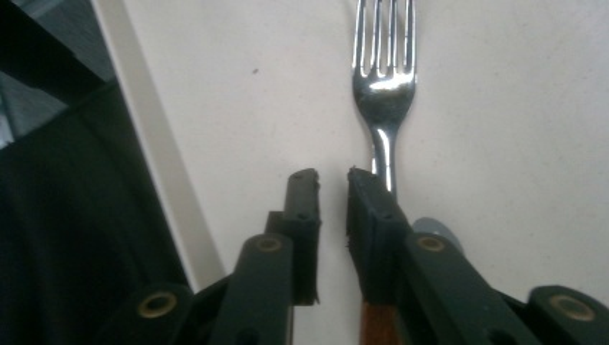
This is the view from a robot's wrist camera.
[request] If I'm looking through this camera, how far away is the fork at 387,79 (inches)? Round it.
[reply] The fork at 387,79 sits about 5 in away.
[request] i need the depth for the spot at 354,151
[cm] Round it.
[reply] 12 cm, roughly.
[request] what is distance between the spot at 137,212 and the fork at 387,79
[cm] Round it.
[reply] The distance is about 17 cm.
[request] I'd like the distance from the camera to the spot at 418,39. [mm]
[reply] Depth: 123 mm.
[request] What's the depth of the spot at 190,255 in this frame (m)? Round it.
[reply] Estimated at 0.12 m.
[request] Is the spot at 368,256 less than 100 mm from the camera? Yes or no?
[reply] Yes.
